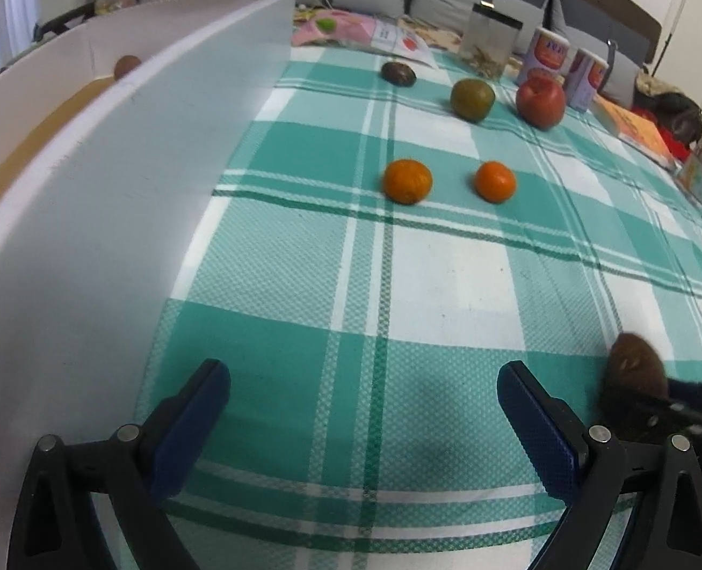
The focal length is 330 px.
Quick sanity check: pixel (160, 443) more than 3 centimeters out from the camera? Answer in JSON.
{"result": true}
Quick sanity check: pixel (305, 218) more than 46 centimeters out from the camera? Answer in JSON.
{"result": false}
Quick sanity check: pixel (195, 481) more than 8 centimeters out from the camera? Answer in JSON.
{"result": true}
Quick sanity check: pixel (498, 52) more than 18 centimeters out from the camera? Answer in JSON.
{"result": true}
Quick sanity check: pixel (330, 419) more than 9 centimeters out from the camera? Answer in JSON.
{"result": true}
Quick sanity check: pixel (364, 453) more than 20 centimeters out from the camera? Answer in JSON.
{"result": false}
